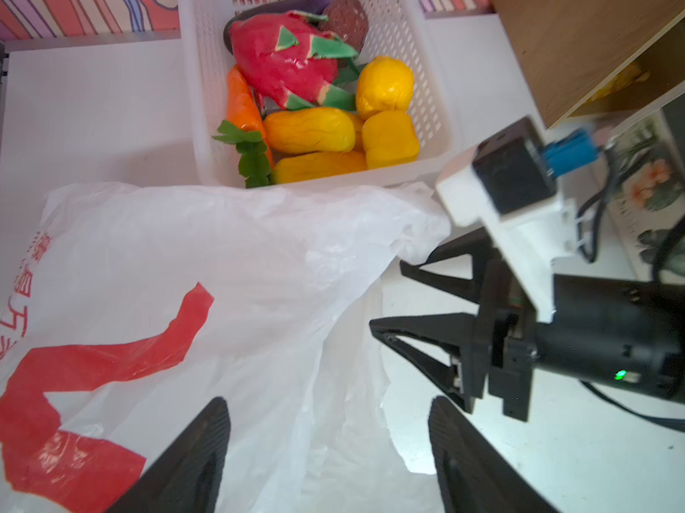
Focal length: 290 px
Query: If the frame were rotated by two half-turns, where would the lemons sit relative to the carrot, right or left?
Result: right
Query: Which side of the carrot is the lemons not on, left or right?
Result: left
